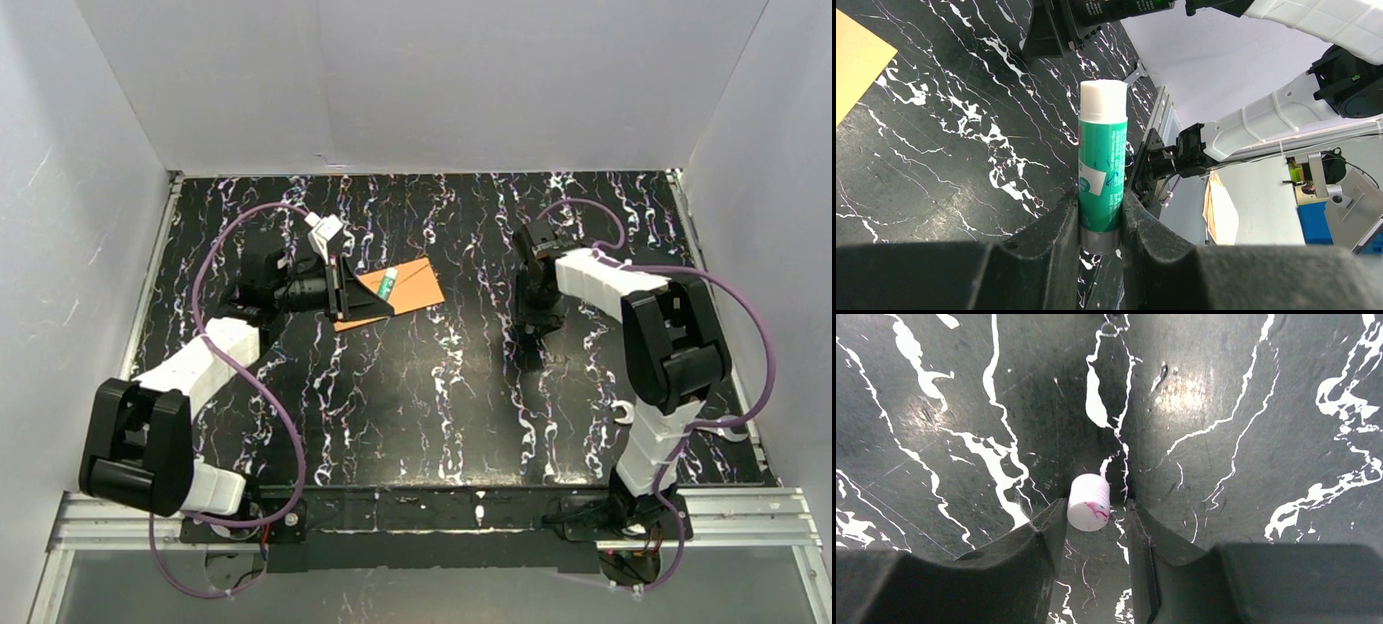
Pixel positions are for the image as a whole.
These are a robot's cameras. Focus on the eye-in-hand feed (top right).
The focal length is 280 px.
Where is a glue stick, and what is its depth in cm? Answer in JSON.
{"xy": [1100, 155], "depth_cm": 10.7}
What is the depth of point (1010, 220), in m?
0.312
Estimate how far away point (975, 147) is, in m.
0.298
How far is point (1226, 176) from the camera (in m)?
3.009
